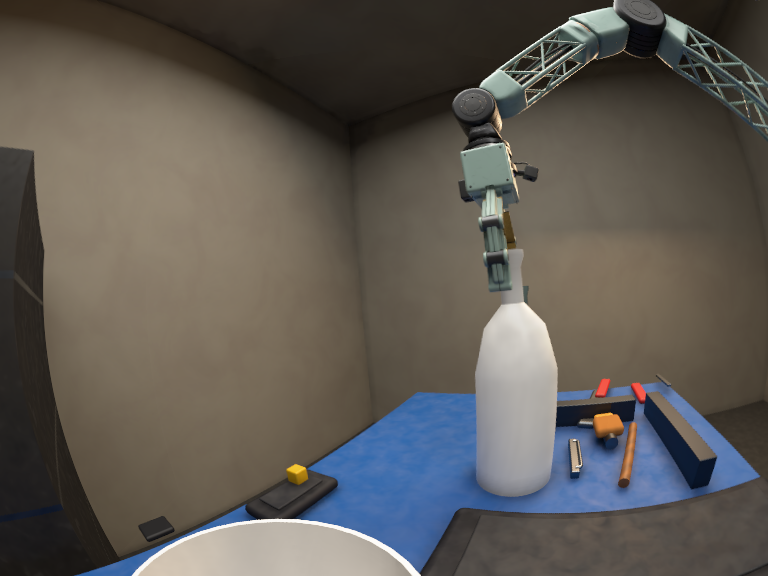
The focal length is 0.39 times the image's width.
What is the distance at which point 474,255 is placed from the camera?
83.09 inches

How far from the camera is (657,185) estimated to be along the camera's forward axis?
1406 mm

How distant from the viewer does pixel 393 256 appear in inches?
95.86

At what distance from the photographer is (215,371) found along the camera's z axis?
134.5cm

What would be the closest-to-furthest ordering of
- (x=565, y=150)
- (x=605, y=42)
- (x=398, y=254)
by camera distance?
(x=605, y=42), (x=565, y=150), (x=398, y=254)

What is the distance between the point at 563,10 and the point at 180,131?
2.428 m

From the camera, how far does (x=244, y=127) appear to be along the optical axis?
159.6 cm

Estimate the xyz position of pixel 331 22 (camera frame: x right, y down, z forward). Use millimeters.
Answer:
(-324, -1636, 1341)

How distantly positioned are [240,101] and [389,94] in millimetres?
1244

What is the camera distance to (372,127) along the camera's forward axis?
252.9 centimetres

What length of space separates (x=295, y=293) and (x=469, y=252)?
49.28 inches

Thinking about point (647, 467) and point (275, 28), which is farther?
point (275, 28)

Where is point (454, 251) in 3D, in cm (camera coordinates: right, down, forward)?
(52.1, -27.0, 218.5)

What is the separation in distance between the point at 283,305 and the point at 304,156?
113.8 cm

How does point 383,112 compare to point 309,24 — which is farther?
point 383,112

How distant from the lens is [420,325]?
2.323m

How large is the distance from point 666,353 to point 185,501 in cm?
300.2

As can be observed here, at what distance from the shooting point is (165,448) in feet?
3.312

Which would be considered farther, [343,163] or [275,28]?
[343,163]

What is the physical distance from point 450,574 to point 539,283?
1.953 metres

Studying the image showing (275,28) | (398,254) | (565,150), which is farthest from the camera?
(398,254)

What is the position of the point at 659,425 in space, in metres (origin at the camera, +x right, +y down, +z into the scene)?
(0.611, 0.305, 0.423)

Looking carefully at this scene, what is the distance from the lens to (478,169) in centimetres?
45.0
